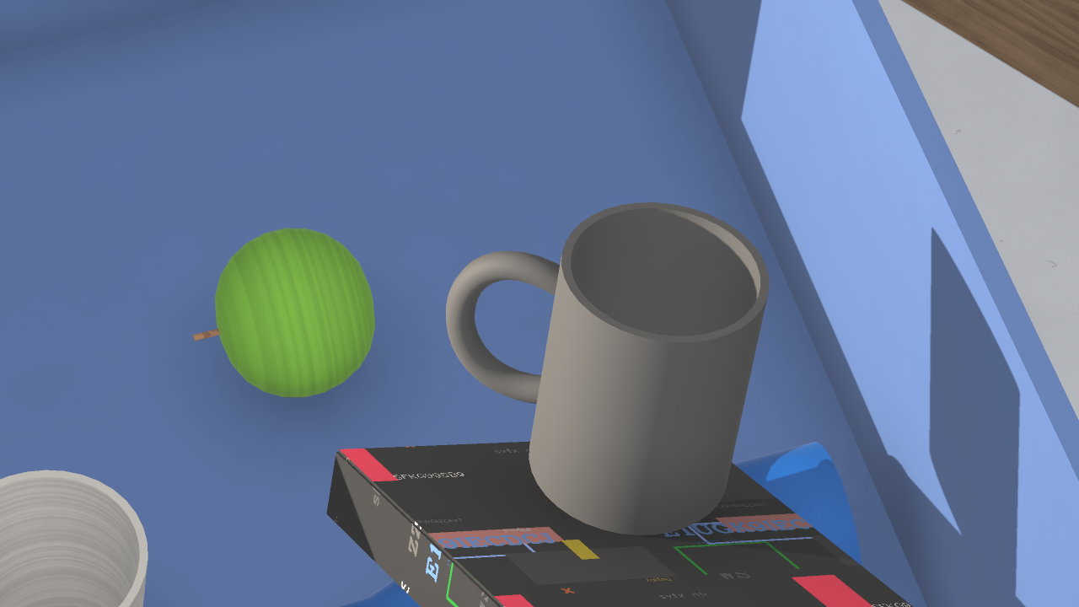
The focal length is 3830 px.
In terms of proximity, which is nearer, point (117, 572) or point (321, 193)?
point (117, 572)

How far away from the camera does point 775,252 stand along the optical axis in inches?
60.87

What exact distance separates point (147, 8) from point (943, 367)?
442 millimetres

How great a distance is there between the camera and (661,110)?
159.5cm

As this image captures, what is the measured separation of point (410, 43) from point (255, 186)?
99 mm

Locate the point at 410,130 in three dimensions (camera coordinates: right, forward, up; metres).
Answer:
(-0.053, 1.590, 0.072)

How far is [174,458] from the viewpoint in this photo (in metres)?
1.492

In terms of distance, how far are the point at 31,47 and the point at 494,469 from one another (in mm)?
387

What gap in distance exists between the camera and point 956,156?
1.582 m

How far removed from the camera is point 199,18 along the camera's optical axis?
5.345ft

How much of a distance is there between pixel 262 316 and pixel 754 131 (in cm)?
21.7

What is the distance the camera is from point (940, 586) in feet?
4.659

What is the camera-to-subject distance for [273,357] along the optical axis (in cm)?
146.5

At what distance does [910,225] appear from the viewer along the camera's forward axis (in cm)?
133.8

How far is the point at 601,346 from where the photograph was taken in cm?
124.8

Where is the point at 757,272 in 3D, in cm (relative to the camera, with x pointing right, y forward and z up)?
(7.2, 127.1, 1.0)

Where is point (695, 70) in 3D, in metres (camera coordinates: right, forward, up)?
(0.065, 1.608, 0.098)

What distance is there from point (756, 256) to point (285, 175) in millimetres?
352

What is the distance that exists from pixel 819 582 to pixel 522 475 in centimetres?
11.6

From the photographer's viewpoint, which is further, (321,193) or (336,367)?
(321,193)
